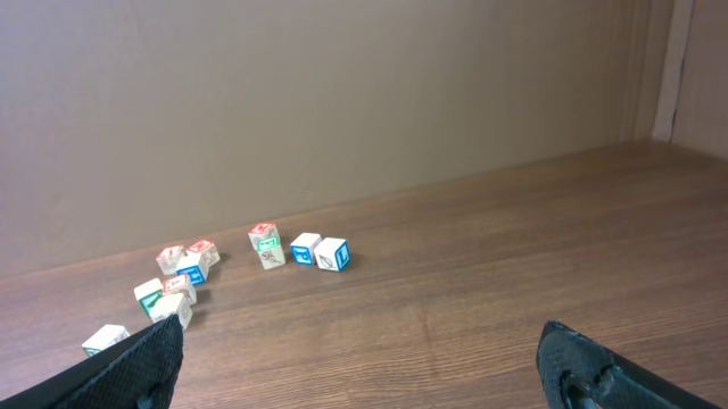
Input: How far does the surface at (623, 308) lie from the point of view of this shot? Answer in a sentence.
Output: That's 31.9 cm.
Input: Where along the depth axis is the surface at (586, 80), counting from the camera? Tell me briefly.
Output: Looks like 58.6 cm.
Input: What is the distance between the camera and the surface at (266, 114)? Answer in a sentence.
Output: Its depth is about 56.9 cm.
Input: Depth estimate for the surface at (190, 136), please. Answer in a sentence.
Output: It's about 57.5 cm away.
Input: Checking: how far is the surface at (344, 219) from my camera right now? Tell me briefly.
Output: Close to 58.3 cm.
Input: How far does the camera sit from the surface at (513, 269)? Tell me briefly.
Output: Maybe 39.5 cm.
